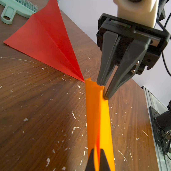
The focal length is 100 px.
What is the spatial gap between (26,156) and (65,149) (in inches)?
2.00

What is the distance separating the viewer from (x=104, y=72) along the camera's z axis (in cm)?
13.7

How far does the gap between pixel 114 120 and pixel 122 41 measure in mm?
190

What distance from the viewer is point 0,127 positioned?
14.0 cm

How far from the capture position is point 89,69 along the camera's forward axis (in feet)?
1.193

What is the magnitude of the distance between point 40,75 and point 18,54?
0.059 meters

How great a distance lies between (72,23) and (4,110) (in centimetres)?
54.6

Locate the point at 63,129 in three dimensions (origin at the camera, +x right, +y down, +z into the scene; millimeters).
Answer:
(-36, 71, 179)

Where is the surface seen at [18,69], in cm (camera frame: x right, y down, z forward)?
(-12.2, -2.7, 21.1)

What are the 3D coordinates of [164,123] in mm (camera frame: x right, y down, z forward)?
(299, 132, 354)

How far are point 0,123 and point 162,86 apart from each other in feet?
2.471

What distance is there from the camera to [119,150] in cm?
21.3

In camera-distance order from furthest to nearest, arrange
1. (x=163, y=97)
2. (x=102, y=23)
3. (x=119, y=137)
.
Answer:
(x=163, y=97) > (x=119, y=137) > (x=102, y=23)

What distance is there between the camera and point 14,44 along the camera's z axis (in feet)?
0.804

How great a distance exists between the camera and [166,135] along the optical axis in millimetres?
337

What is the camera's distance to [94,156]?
0.254 ft

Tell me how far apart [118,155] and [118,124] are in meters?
0.077

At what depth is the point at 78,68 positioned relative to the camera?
296 mm

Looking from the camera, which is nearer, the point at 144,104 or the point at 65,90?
the point at 65,90

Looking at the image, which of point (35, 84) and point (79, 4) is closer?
point (35, 84)

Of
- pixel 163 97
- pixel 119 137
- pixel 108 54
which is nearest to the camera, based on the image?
pixel 108 54

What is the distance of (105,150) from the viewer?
97 mm
